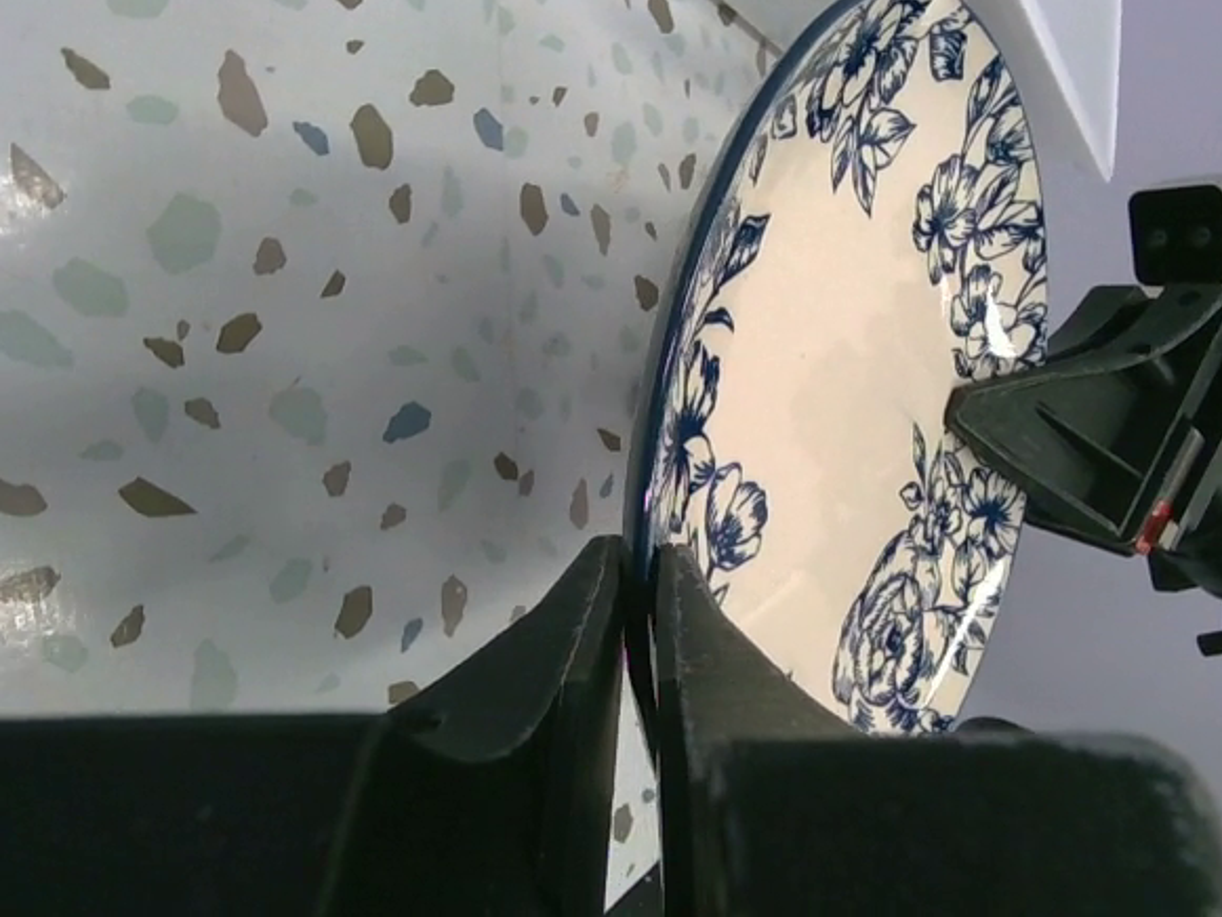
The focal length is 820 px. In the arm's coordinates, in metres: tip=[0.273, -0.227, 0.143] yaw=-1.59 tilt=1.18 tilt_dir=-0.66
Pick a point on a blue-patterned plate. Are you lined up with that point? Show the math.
Blue-patterned plate: at (863, 270)
Going straight down, the gripper lands at: (250, 502)
Offset right in the picture: about 0.084 m
Offset up in the picture: about 0.063 m
Picture right, in the arm's axes = (cos(yaw), sin(yaw)) = (cos(-1.59), sin(-1.59)) = (-0.019, -1.000)
Picture up, in the arm's axes = (-sin(yaw), cos(yaw)) = (1.000, -0.019)
Move = offset right * picture right + offset up * picture up = 0.084 * (-0.019, -1.000) + 0.063 * (1.000, -0.019) = (0.061, -0.085) m
New position = tip + move = (0.273, -0.227) + (0.061, -0.085) = (0.334, -0.312) m
Distance to move = sqrt(0.061^2 + (-0.085)^2) = 0.105 m
Lined up (within 0.02 m)? 0.105 >= 0.02, so no
